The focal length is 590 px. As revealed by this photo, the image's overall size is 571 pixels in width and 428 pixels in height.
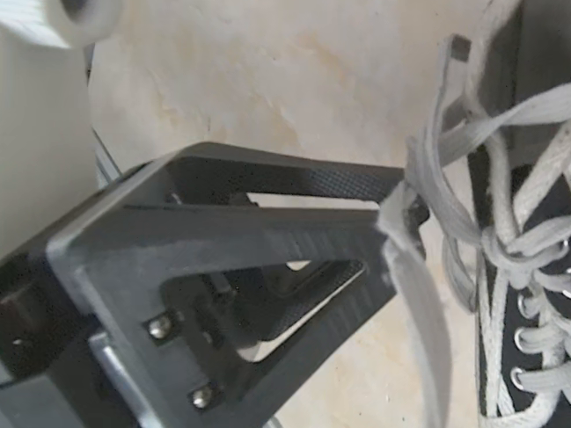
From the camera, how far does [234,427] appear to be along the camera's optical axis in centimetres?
16.0

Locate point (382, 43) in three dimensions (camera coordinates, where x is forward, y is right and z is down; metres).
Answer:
(0.288, 0.048, -0.078)

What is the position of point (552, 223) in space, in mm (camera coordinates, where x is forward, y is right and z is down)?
(141, 69, 3)

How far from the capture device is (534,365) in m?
0.181

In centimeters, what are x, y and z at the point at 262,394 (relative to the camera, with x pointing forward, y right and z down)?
(15.9, -0.4, 4.3)

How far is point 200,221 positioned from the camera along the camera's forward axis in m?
0.148

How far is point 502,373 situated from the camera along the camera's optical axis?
0.633 ft

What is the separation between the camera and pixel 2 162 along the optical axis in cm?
16.2

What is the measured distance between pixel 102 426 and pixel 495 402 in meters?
0.124

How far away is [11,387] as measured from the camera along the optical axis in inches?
5.79

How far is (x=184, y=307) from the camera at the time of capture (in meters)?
0.155

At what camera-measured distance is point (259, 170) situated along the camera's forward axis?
0.613 ft

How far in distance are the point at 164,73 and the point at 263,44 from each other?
0.399 feet

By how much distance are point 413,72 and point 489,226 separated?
133mm

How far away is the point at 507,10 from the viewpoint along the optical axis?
149 millimetres

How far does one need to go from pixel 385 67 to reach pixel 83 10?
0.162 meters

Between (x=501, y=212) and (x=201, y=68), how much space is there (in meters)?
0.311
